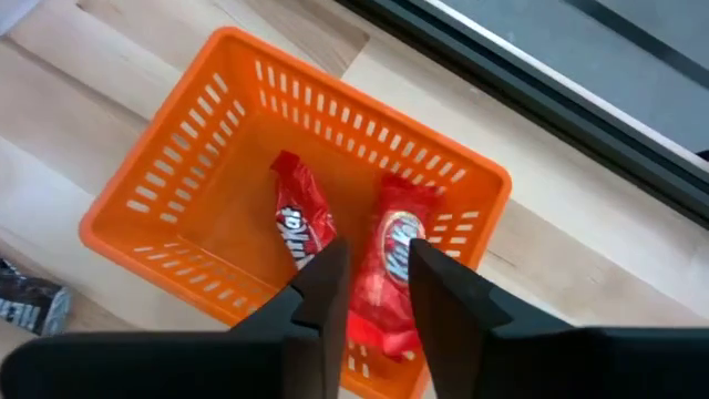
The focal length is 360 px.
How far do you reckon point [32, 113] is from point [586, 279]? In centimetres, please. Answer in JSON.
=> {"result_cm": 34.4}
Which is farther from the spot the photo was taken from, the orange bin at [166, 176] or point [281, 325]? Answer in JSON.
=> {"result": "orange bin at [166, 176]"}
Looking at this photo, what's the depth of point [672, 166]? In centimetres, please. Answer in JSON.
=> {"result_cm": 21.9}
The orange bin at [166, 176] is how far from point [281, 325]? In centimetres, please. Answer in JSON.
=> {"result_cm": 14.0}
